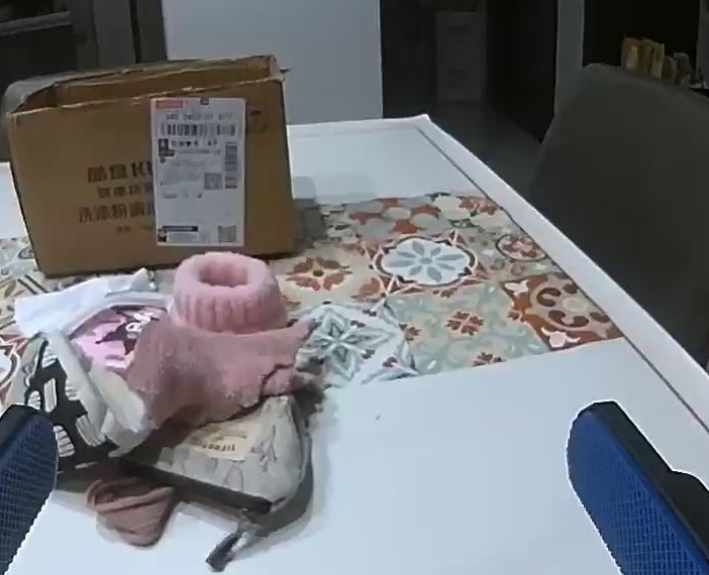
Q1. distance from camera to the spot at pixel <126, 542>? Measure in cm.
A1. 27.7 cm

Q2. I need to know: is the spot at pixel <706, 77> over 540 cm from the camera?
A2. no

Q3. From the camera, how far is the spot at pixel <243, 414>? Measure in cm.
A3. 32.9 cm

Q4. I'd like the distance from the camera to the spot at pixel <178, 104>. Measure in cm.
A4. 44.7 cm

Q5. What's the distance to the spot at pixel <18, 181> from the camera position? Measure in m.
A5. 0.455 m

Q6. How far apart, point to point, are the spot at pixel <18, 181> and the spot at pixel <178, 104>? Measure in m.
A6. 0.153 m

